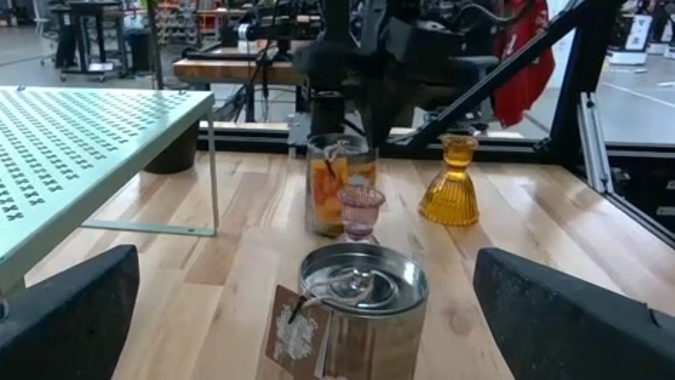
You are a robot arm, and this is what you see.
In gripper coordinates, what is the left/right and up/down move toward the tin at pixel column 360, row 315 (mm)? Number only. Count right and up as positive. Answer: (+36, -82)
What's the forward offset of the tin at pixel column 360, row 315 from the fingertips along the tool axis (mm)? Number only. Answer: 106
